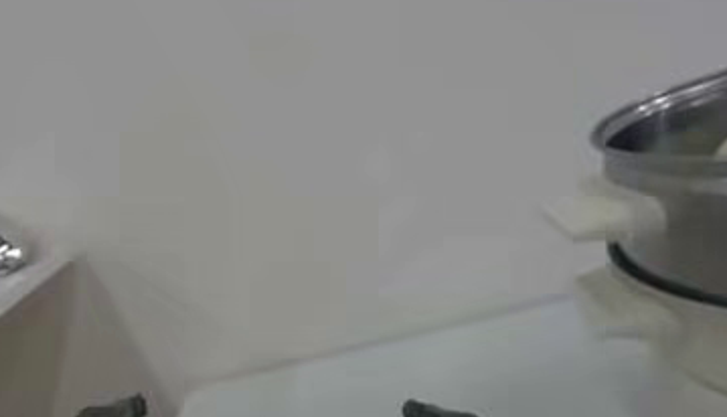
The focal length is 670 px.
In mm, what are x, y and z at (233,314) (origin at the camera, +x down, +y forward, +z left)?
(123, 756, 151)

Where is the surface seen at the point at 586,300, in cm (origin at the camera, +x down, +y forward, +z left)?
(5.8, 44.0, -13.6)

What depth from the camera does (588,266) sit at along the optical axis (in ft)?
2.511

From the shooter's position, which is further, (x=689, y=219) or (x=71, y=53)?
(x=71, y=53)

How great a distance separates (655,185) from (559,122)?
376 mm

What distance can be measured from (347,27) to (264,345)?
0.363m

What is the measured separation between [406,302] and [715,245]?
0.441 metres

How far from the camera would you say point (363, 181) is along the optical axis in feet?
2.409

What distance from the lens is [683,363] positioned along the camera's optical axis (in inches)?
15.82

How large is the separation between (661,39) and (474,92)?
0.604ft

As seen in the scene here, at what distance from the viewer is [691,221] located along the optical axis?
0.354 m

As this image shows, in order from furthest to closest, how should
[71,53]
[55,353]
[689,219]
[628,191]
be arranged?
[55,353], [71,53], [628,191], [689,219]

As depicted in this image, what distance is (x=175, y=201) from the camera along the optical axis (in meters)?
0.727

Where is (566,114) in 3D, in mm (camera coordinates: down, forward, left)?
(-95, 733, -203)

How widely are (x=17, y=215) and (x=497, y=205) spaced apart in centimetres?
54.0

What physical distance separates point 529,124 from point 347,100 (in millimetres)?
190

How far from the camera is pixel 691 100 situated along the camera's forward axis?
504 millimetres

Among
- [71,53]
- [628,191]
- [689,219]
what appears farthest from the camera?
[71,53]

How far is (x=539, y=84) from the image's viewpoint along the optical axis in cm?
72.6

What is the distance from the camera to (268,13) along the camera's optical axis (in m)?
0.695

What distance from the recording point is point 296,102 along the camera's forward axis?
71.4 cm

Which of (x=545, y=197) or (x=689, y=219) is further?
(x=545, y=197)
